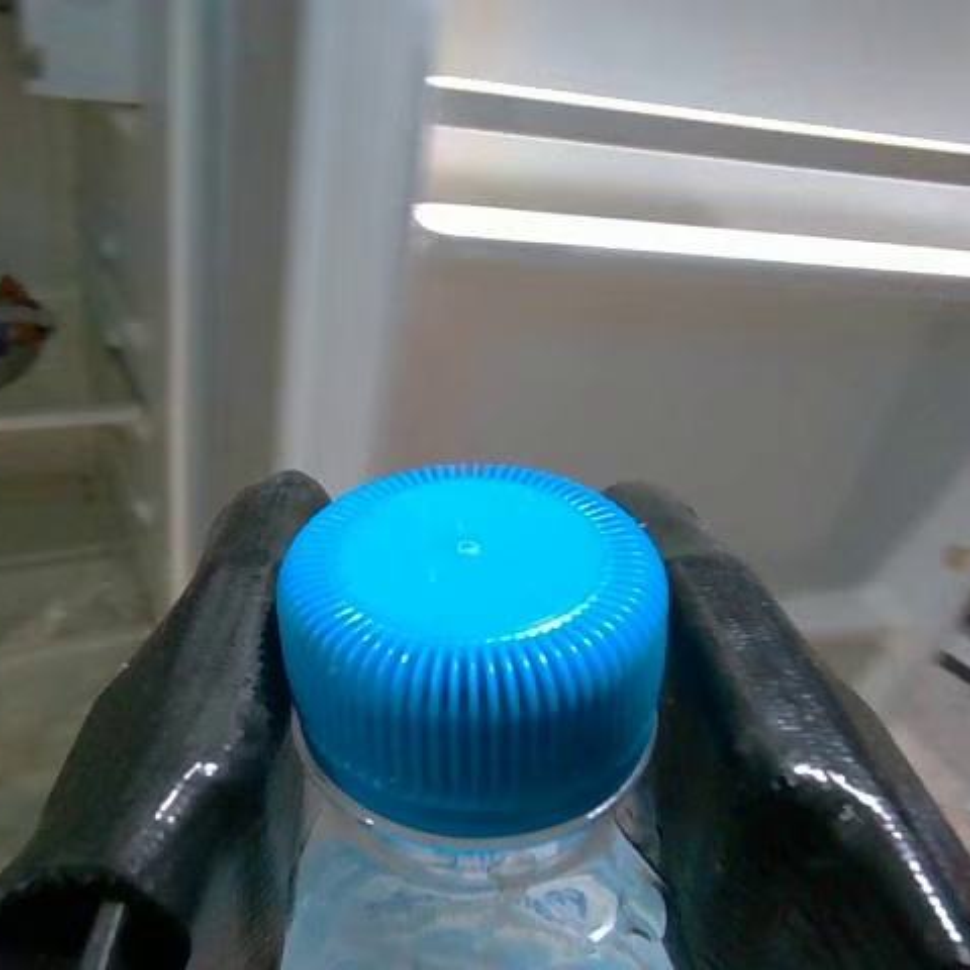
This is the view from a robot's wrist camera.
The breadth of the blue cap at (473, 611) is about 3.1 cm.
